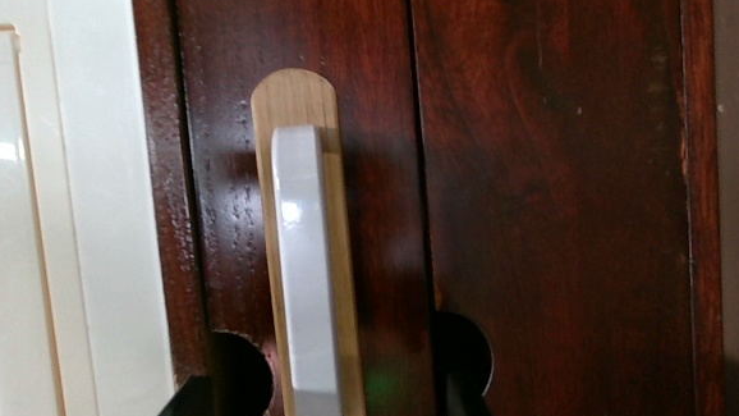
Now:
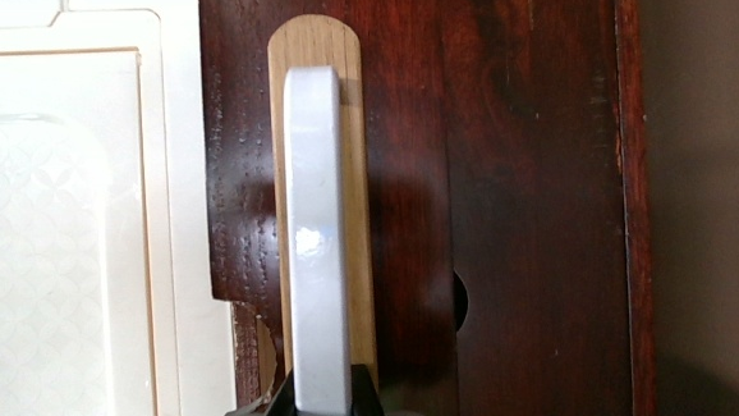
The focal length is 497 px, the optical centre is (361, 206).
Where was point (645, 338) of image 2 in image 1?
[714, 392]
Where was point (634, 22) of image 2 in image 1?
out of view
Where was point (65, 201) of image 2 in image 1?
out of view
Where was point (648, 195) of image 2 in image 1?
[721, 210]
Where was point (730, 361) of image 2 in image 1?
out of view
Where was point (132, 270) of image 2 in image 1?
[31, 342]
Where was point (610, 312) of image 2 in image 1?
[671, 362]
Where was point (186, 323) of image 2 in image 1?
[113, 408]
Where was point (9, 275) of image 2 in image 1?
out of view
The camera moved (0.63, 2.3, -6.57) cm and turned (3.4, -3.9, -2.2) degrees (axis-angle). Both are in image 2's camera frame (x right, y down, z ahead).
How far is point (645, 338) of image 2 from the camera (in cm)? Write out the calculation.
Same point in image 1: (714, 392)
Lens distortion: small
With the camera's turn undone = (714, 392) rotated by (-3.4, 3.9, 2.2) degrees = (769, 453)
Disparity in x = 769 − 645 = 124 px
Pixels from centre = 769 − 361 = 408 px
Depth = (focal length × move right − pixels from centre × move ahead) ÷ disparity = (497 × 0.63 − 408 × (-6.57)) ÷ 124 = (313.11 − (-2680.56)) ÷ 124 = 2993.67 ÷ 124 = 24.1 cm
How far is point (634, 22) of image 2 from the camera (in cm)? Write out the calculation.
Same point in image 1: out of view, so can't triangulate
Estimated depth ≈ 23.9 cm
